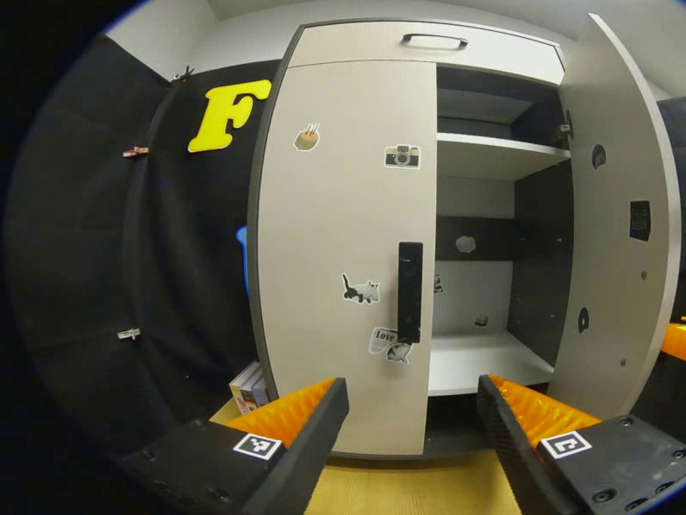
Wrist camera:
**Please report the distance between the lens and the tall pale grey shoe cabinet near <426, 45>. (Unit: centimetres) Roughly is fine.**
Approximately 33 cm

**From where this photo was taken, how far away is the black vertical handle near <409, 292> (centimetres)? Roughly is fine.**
Approximately 33 cm

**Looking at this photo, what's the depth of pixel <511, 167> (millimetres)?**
Approximately 455 mm

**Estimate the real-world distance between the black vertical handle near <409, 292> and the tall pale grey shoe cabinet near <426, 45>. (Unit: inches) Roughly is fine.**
Approximately 18 in

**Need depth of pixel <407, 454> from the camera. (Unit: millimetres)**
Approximately 409 mm

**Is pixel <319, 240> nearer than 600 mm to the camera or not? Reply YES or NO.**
YES

